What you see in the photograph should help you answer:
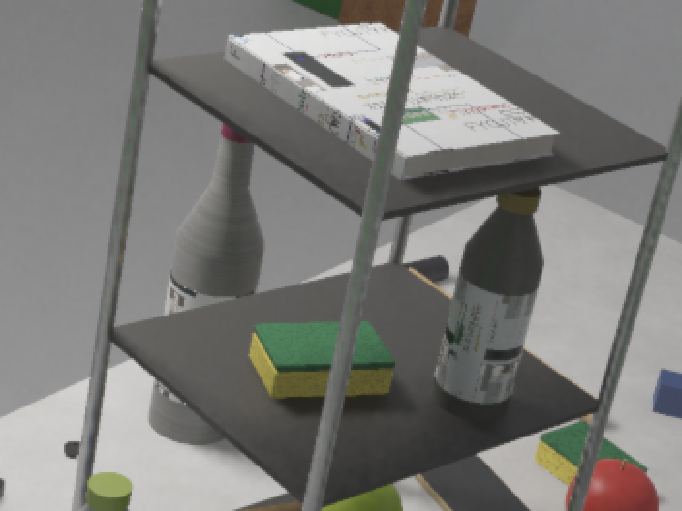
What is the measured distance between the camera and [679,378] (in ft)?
5.961

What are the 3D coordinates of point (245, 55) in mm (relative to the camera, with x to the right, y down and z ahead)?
(-66, -138, 1259)

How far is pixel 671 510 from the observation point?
166.1 centimetres

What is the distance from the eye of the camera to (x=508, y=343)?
1.292 meters

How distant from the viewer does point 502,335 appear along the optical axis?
1287 millimetres

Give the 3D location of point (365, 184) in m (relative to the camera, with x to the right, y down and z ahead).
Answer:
(0.015, -0.044, 1.132)

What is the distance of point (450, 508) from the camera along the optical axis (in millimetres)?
1588

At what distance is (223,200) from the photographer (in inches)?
60.51

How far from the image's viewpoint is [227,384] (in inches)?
51.34

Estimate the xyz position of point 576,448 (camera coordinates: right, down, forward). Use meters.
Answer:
(0.216, 0.177, 1.671)

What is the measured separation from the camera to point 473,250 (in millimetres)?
1275

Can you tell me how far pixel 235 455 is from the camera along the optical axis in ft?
5.313
